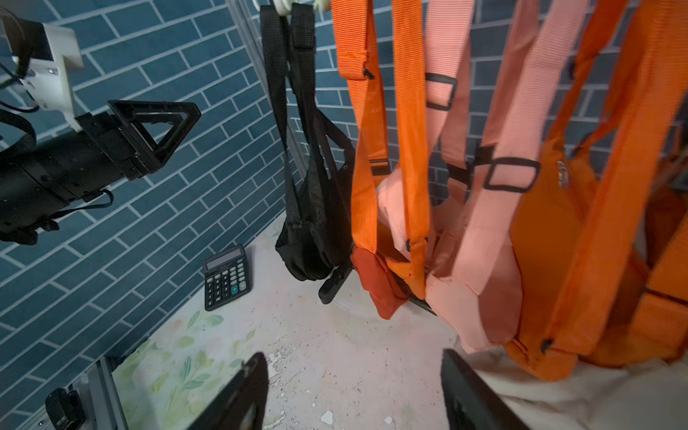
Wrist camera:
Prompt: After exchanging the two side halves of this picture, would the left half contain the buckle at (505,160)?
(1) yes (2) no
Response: (1)

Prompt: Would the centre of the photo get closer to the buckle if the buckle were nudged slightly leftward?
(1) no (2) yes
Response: (2)

